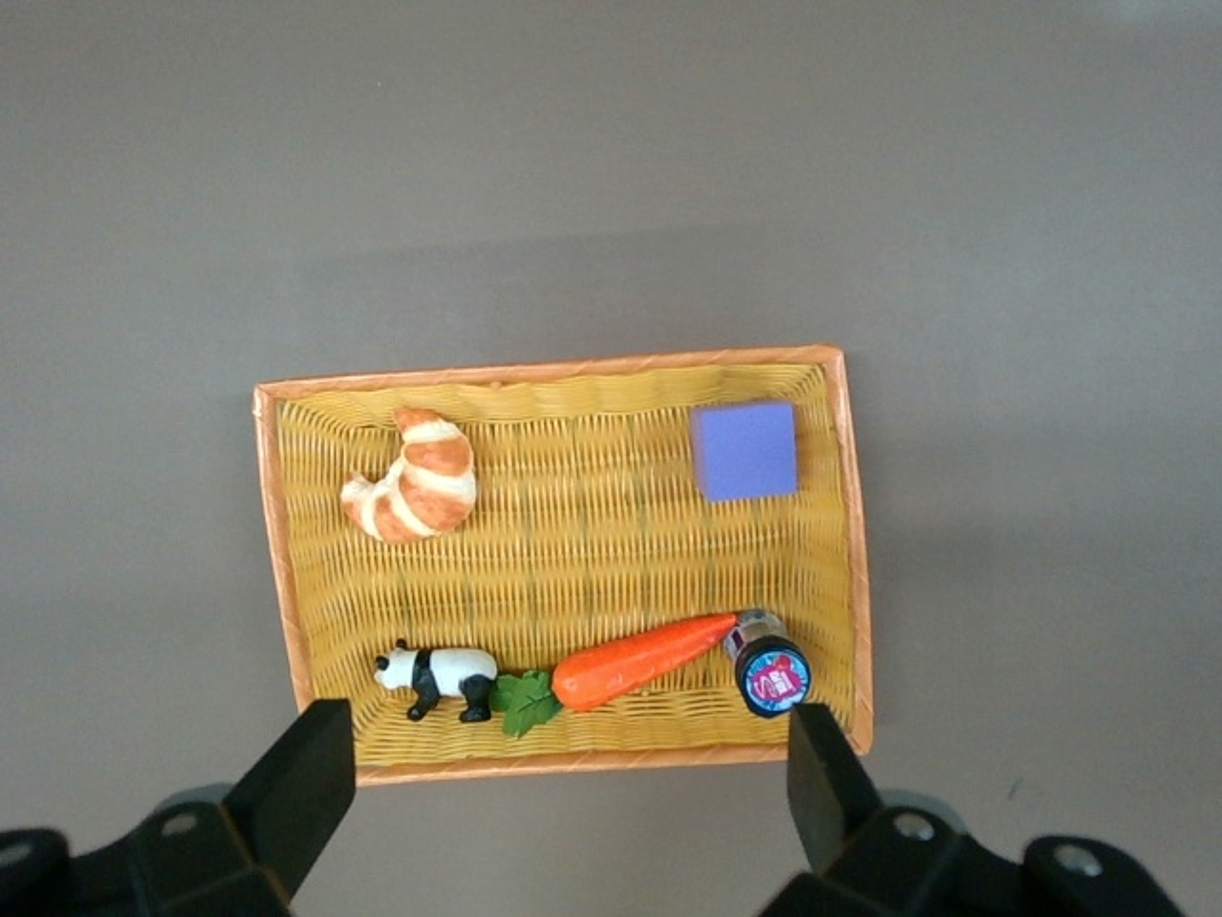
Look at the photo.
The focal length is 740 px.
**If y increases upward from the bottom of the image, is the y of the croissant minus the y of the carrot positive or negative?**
positive

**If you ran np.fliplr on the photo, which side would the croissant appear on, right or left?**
right

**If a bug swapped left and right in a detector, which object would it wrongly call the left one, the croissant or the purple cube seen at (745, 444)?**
the purple cube

